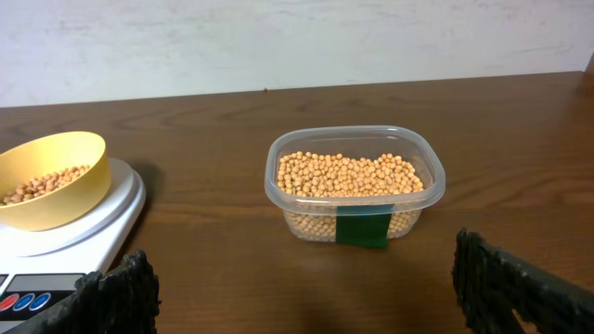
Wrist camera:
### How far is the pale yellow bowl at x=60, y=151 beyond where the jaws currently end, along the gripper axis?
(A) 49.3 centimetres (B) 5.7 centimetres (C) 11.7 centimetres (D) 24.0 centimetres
D

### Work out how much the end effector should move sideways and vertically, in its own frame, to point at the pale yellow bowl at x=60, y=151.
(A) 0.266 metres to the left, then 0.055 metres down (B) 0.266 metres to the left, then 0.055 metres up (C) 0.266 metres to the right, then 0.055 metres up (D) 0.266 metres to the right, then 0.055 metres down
A

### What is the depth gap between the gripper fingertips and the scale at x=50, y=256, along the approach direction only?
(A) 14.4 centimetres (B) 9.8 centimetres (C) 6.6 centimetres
A

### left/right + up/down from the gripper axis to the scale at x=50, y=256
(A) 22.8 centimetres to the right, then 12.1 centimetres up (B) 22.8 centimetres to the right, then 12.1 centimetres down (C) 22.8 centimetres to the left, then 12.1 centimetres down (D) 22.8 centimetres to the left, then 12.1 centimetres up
C

